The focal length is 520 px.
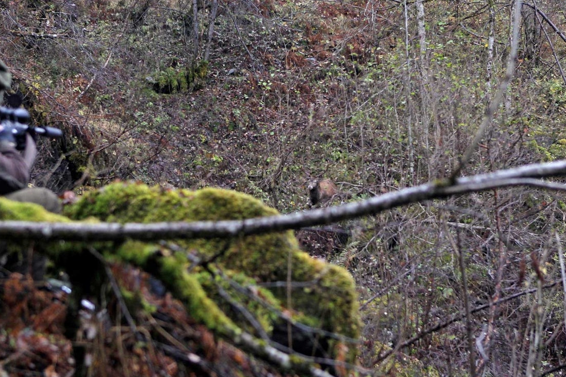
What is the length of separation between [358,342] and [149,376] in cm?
93

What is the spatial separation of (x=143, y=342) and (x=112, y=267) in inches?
14.4

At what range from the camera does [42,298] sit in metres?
2.47

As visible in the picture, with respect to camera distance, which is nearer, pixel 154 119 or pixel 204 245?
pixel 204 245

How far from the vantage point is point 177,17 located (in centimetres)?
1623

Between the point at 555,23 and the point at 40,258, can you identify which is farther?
the point at 555,23

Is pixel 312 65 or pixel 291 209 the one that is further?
pixel 312 65

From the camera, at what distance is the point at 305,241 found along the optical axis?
9468 millimetres

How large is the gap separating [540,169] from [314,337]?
144 centimetres

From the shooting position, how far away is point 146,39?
50.5ft

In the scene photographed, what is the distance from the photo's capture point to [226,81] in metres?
15.6

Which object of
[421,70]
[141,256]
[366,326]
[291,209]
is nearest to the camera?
[141,256]

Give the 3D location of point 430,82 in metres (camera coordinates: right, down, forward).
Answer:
(2.57, -1.84, 9.07)

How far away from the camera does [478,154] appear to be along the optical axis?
8.72 metres

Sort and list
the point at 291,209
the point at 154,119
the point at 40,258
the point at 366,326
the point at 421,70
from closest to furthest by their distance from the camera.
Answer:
1. the point at 40,258
2. the point at 366,326
3. the point at 421,70
4. the point at 291,209
5. the point at 154,119

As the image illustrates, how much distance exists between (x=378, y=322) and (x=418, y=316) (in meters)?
0.67

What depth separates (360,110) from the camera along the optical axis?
34.4 feet

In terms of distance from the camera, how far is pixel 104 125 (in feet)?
34.8

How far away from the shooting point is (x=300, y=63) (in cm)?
1596

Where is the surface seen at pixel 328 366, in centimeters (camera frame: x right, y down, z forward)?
(24, 94, 274)

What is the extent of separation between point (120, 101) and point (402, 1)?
6967mm

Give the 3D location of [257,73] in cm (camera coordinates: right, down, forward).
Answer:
(-76, -348, 1564)

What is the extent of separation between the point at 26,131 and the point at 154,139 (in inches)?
355
